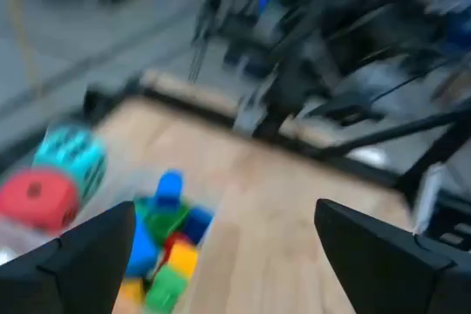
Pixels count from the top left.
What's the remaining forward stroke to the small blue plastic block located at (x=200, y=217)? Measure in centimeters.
21.5cm.
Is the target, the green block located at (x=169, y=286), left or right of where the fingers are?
Left.
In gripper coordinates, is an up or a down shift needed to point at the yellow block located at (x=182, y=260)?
Down.
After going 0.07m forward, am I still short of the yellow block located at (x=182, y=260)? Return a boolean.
True
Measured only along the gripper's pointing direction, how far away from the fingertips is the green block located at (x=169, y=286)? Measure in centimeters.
11.2cm.
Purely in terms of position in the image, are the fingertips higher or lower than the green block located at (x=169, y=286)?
Higher.
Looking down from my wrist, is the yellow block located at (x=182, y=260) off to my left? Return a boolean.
True
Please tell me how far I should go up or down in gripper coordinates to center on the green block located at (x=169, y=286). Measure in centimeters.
14.7cm down.
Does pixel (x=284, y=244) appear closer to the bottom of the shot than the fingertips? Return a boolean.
True.
